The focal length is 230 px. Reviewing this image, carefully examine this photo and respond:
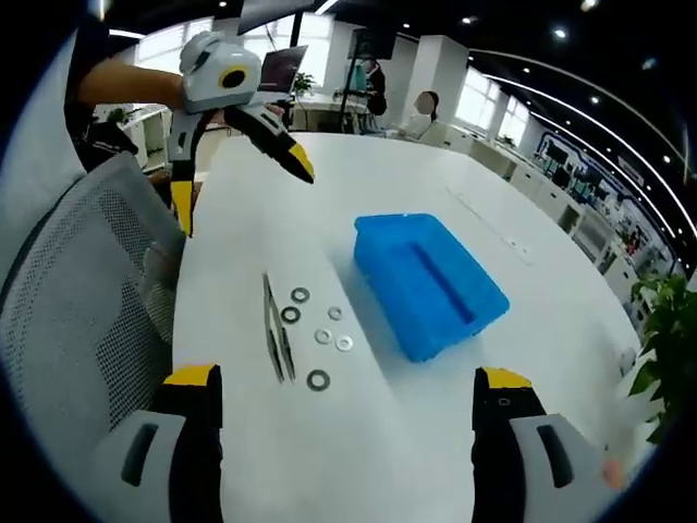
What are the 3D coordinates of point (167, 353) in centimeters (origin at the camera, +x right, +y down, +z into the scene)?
(-21.0, 9.9, 18.8)

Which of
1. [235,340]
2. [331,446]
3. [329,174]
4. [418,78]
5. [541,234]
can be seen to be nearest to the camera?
[331,446]

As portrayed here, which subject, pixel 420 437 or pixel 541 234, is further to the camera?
pixel 541 234

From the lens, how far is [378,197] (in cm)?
42.4

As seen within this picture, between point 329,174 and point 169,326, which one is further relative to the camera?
point 329,174

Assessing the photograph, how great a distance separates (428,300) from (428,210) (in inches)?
9.20

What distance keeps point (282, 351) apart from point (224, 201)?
0.934 ft

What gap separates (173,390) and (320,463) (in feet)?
0.405

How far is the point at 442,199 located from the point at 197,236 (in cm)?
49.0

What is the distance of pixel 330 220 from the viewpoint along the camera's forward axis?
13.46 inches

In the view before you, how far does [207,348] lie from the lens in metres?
0.172

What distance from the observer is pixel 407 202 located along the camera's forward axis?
1.435 ft

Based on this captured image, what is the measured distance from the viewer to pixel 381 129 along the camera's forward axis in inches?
91.66

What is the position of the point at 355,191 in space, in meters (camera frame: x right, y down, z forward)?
(0.010, -0.145, 0.427)

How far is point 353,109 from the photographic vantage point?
1977 mm

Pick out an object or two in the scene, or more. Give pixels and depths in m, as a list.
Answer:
- washers [323,336]: 0.208 m

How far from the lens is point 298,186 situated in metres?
0.406

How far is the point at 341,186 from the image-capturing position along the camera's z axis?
43.4cm
